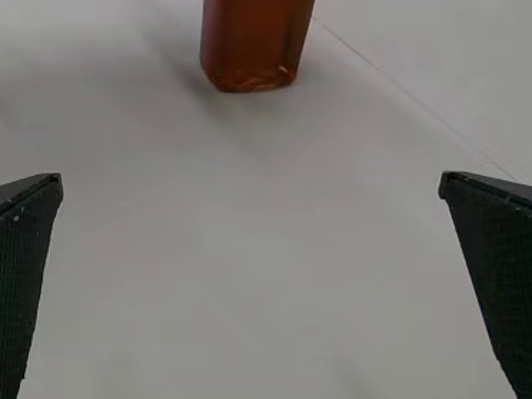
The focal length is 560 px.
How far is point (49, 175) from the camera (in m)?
0.100
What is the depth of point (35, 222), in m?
0.090
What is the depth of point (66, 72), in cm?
32.5
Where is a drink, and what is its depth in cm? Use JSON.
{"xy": [259, 36], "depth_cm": 30.1}
